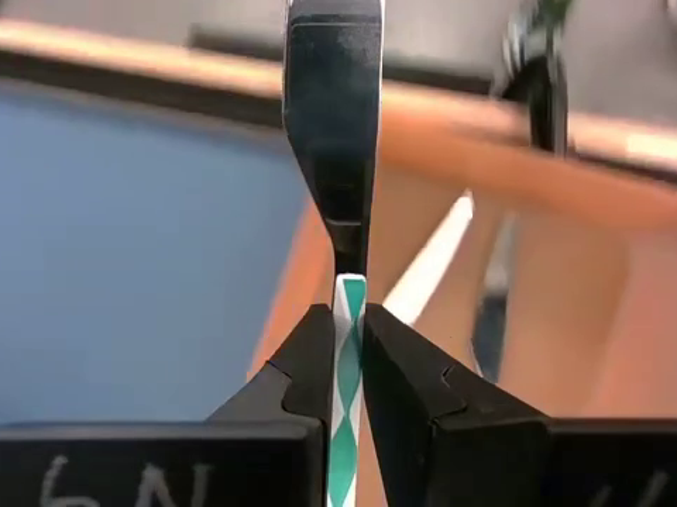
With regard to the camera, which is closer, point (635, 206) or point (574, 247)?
point (635, 206)

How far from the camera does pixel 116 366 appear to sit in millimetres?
304

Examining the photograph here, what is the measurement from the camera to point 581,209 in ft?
0.858

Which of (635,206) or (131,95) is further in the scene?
(131,95)

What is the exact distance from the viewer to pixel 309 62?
0.089 meters

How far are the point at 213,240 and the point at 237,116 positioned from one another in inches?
3.39

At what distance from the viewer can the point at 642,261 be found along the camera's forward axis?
0.270 m

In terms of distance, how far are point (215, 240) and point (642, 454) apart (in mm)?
291

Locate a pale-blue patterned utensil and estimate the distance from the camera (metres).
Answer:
[347,369], 0.098 metres

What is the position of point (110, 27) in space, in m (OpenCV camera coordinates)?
(-0.168, -0.167, 0.325)

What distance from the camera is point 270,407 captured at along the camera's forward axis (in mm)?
61

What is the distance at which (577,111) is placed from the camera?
0.290 m

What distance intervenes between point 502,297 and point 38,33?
1.246ft

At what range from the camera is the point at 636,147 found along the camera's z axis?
281mm

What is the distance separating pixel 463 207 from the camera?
0.945 ft

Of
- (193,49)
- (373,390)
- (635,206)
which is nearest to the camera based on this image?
(373,390)

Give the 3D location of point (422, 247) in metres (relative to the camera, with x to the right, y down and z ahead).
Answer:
(0.051, -0.004, 0.288)

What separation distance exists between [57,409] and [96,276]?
0.313 ft
